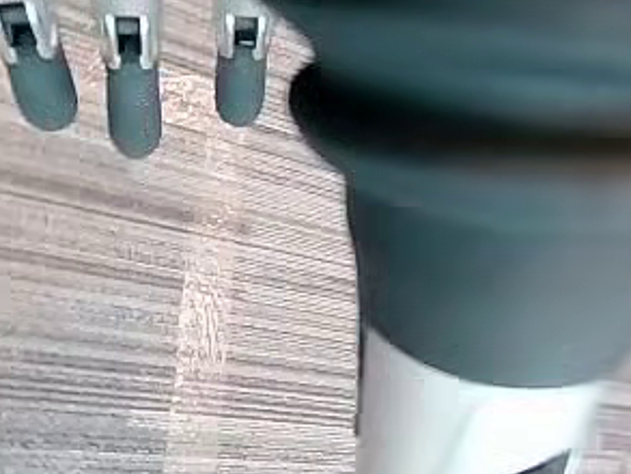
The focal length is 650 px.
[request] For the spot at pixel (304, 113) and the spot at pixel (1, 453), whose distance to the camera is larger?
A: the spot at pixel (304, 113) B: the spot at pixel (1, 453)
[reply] B
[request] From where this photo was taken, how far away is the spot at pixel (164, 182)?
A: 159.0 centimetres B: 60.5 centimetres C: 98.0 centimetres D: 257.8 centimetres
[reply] B
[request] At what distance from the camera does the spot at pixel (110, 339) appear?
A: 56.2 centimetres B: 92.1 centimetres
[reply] A
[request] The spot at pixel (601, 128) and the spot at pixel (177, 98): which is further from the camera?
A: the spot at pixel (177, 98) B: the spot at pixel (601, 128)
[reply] A
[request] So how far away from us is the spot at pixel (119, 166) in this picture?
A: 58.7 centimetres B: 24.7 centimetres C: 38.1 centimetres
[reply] A
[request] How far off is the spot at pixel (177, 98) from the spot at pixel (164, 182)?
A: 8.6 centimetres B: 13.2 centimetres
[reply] A
